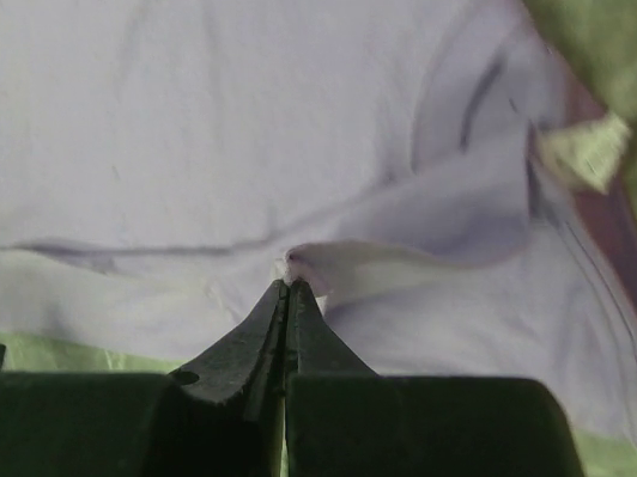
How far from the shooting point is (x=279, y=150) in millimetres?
260

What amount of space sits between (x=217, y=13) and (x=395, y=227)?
0.15 metres

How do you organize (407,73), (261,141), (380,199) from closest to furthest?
(407,73) → (380,199) → (261,141)

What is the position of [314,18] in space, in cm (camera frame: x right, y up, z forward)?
(-0.2, 10.6, 22.5)

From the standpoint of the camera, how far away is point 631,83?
166 mm

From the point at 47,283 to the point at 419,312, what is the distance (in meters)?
0.40

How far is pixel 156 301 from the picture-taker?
0.37 m

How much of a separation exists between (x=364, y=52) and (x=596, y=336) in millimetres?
160

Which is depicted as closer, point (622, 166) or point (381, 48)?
point (622, 166)

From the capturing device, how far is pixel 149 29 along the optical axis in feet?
0.94

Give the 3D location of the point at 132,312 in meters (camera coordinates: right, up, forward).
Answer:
(-0.159, -0.063, 0.398)

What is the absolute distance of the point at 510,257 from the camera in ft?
0.69

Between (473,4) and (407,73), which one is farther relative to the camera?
(407,73)

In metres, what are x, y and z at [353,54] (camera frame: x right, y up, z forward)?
(0.016, 0.087, 0.220)

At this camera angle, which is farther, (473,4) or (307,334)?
(473,4)

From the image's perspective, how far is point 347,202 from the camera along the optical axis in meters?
0.25

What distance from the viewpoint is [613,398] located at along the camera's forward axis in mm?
203

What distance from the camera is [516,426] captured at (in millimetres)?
32

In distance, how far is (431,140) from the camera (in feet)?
0.69

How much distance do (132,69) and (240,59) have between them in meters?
0.10

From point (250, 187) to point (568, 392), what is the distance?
0.19m

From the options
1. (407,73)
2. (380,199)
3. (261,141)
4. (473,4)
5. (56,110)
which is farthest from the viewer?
(56,110)

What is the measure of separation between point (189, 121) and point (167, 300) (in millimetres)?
146
